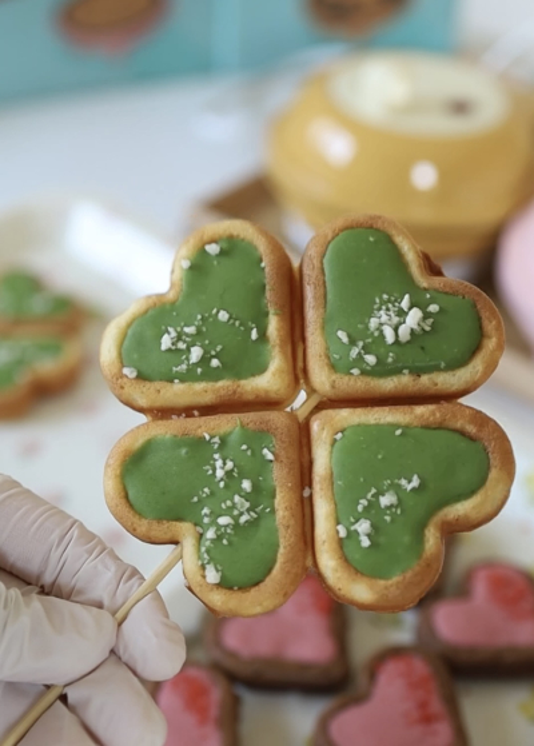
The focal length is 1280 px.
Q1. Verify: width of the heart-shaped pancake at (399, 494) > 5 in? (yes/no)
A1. No.

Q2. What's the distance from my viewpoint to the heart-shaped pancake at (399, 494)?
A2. Around 12.3 in.

